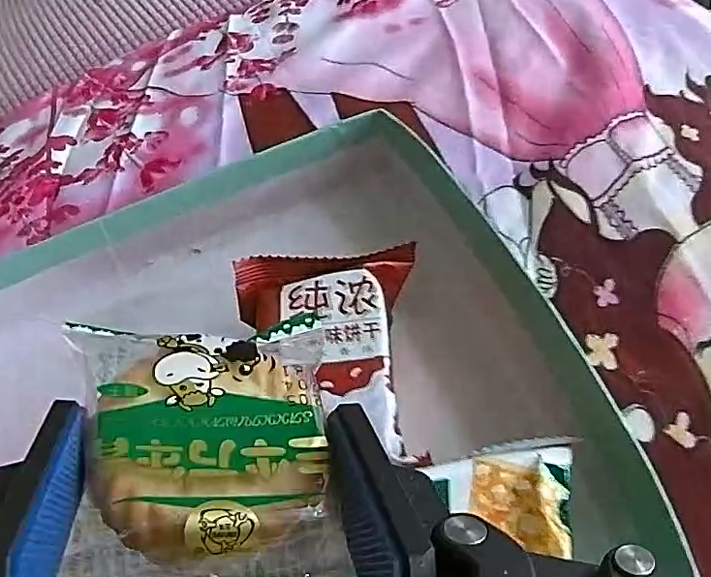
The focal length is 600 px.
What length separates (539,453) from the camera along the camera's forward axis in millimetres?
146

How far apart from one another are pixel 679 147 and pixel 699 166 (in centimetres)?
1.3

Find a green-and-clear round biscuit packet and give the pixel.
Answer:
(205, 446)

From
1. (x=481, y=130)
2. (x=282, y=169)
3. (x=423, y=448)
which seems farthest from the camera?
(x=481, y=130)

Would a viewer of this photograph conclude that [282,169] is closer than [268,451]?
No

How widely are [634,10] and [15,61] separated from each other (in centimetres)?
43.6

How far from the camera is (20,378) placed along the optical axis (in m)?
0.21

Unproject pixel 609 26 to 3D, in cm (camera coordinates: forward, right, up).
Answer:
(29.4, 15.3, 14.1)

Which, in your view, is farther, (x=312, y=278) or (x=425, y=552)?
(x=312, y=278)

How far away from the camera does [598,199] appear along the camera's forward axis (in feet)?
0.74

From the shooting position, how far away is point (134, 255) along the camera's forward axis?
230mm

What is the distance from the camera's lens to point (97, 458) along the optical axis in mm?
102

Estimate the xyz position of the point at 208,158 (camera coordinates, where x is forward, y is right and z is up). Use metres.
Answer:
(0.274, -0.069, 0.062)

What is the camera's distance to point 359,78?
29.7 cm

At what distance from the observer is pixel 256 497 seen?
0.10 meters

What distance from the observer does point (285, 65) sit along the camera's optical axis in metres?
0.31

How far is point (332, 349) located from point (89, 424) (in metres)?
0.08

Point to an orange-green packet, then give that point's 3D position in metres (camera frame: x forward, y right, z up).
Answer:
(520, 504), at (0.137, 0.043, -0.052)

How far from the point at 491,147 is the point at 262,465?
0.620 ft

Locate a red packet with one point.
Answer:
(331,320)
